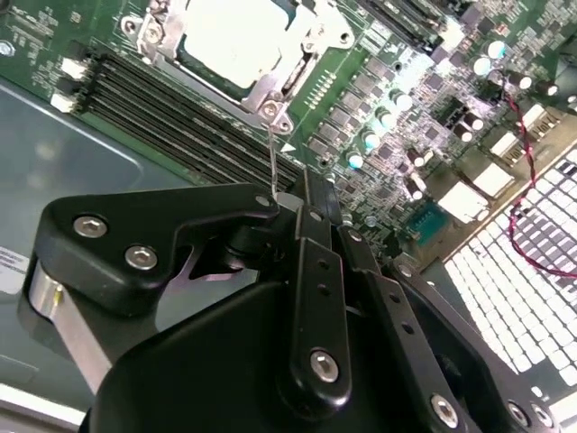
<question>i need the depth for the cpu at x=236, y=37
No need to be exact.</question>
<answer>7 inches</answer>
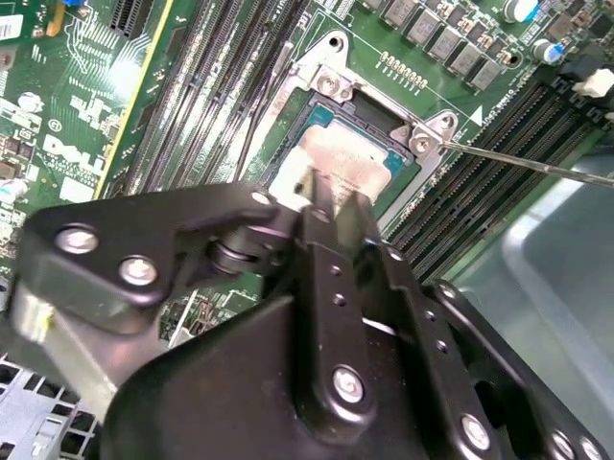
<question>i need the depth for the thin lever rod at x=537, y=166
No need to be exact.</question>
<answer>5 inches</answer>
